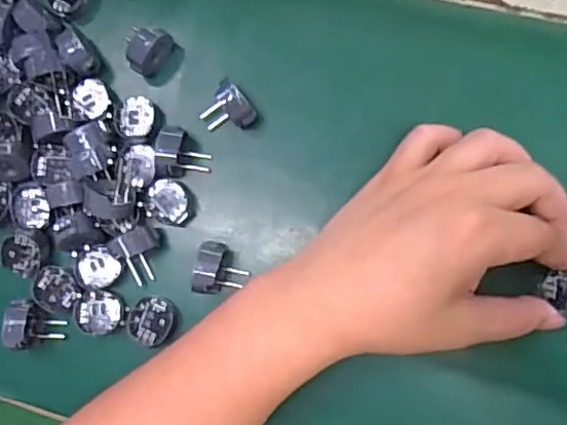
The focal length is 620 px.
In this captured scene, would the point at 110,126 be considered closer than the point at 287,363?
No

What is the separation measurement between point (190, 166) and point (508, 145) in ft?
0.583

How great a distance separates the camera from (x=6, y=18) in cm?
36.1

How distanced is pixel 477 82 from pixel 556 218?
9.6cm

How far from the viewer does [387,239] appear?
0.295 meters

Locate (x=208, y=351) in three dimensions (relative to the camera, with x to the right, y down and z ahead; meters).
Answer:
(-0.038, 0.069, 0.305)

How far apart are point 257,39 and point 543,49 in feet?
0.543

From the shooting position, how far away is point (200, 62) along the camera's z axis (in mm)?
376

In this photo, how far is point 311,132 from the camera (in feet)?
1.226

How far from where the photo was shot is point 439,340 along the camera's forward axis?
30.7cm

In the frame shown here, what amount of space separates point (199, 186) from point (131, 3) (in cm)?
12.4

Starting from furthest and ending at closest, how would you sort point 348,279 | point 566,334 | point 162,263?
point 162,263 > point 566,334 > point 348,279

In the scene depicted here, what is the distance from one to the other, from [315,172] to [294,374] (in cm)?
12.7

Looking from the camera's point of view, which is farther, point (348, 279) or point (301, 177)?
point (301, 177)

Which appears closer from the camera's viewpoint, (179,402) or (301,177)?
(179,402)

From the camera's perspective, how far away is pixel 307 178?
0.374m

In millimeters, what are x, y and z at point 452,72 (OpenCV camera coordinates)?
(100, -84, 369)

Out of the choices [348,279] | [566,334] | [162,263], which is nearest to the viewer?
[348,279]

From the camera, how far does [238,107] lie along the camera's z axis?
348 mm

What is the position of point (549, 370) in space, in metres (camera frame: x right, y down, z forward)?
(0.140, 0.083, 0.337)

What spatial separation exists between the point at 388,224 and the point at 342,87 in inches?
4.42

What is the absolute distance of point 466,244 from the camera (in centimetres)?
28.8

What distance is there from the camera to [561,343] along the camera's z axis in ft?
1.103
